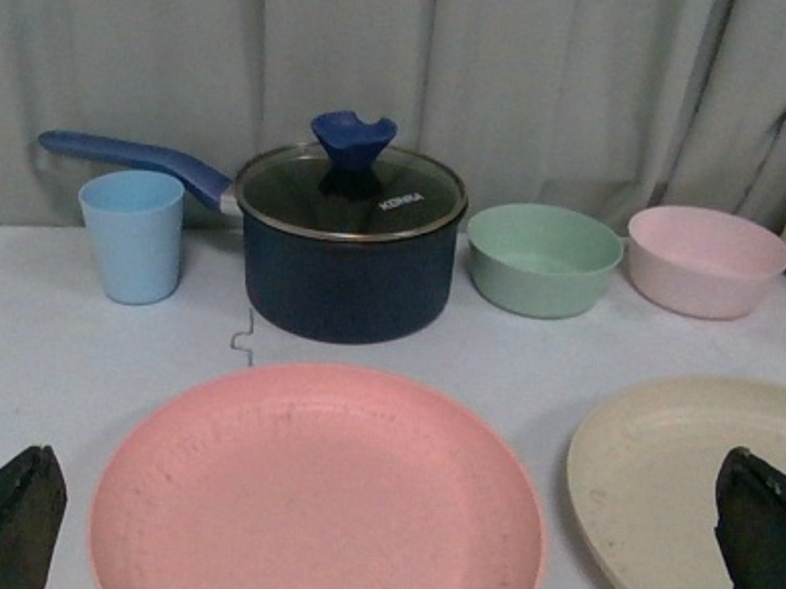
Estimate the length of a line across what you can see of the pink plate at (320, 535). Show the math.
Physical size ≈ 22.0 cm
Opposite edges: (91, 541), (545, 541)
Size in the image = 545 - 91 = 454 px
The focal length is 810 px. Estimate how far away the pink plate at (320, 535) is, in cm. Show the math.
Distance from the camera = focal length × physical size / size in the image = 810 × 22.0 / 454 = 39.3 cm
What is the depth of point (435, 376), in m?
0.550
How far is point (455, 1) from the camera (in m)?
0.581
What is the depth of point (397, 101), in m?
0.635
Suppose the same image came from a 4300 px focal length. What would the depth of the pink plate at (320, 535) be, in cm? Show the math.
Distance from the camera = focal length × physical size / size in the image = 4300 × 22.0 / 454 = 208.4 cm
